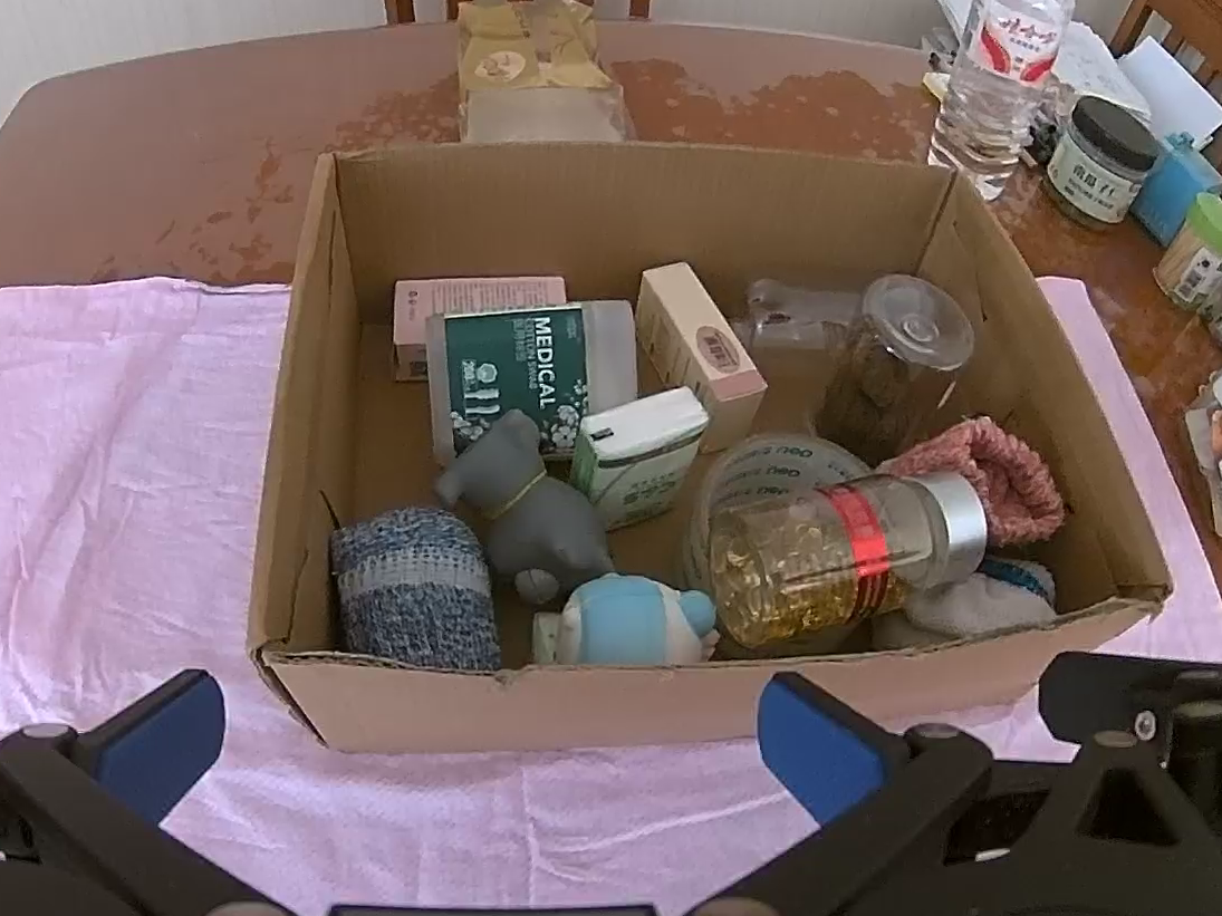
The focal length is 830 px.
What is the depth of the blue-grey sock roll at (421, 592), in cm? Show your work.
True size ≈ 5.3 cm
Endpoints: (339, 604), (489, 583)
Size in pixels = √((489 - 339)² + (604 - 583)²) = 151 px
Distance = focal length · true size / size in pixels = 830 · 5.3 / 151 = 29.1 cm
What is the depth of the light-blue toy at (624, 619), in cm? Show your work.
True size ≈ 4.9 cm
Endpoints: (560, 619), (714, 619)
Size in pixels = 714 - 560 = 154 px
Distance = focal length · true size / size in pixels = 830 · 4.9 / 154 = 26.4 cm
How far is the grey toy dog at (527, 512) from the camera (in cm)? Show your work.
True size ≈ 3.6 cm
Endpoints: (484, 543), (569, 484)
Size in pixels = √((569 - 484)² + (543 - 484)²) = 103 px
Distance = focal length · true size / size in pixels = 830 · 3.6 / 103 = 29.0 cm
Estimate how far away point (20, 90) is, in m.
1.045
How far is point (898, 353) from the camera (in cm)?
27.6
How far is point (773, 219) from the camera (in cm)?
34.2
